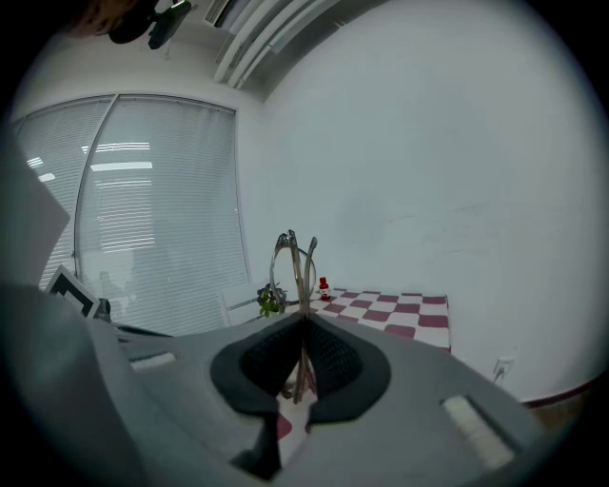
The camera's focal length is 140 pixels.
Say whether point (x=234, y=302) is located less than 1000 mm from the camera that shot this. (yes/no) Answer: yes
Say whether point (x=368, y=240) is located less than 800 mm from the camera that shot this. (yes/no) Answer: yes
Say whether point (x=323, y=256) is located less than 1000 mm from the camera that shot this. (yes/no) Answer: yes
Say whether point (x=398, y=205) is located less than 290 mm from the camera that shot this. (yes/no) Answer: no
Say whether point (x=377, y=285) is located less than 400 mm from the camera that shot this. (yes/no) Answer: no
